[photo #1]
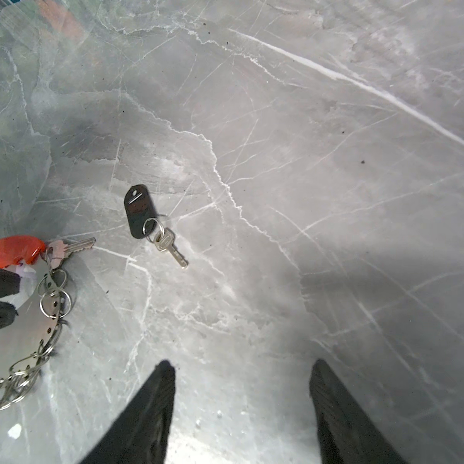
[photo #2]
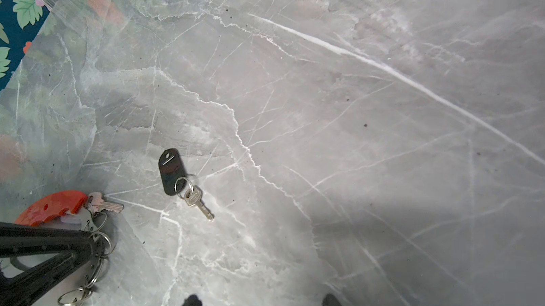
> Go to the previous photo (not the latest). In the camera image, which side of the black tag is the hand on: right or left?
Right
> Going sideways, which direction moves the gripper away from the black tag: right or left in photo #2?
Right
